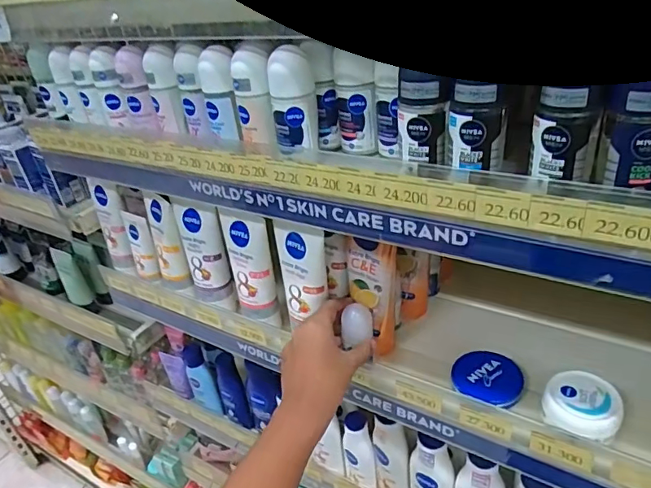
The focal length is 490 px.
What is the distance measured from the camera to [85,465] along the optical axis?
164.4 cm

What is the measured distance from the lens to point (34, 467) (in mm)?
1891

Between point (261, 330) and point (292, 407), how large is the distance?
0.199 m

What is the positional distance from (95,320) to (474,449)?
0.728 m

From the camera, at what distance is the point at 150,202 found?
67.4 centimetres

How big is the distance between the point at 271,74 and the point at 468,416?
1.244 feet

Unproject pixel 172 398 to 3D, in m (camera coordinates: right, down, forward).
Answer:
(-0.282, 0.283, 0.903)

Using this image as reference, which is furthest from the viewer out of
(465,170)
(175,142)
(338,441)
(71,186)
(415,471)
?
(71,186)

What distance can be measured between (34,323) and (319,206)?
3.448 ft

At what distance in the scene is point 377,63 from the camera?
41.1cm

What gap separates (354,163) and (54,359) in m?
1.166

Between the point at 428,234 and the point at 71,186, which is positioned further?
the point at 71,186

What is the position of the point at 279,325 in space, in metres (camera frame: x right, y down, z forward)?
(-0.061, 0.109, 0.656)

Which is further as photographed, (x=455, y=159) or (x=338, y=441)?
(x=338, y=441)

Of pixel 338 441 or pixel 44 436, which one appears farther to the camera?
pixel 44 436

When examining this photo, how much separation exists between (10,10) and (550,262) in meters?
0.626

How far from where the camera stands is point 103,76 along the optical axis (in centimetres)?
53.0

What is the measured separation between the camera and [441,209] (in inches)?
15.08

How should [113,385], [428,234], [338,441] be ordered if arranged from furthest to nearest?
[113,385] > [338,441] > [428,234]

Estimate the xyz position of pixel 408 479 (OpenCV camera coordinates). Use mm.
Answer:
(109, 310, 646)

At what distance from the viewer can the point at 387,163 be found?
390mm

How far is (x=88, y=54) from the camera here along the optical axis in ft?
1.777

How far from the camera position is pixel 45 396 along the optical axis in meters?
1.456
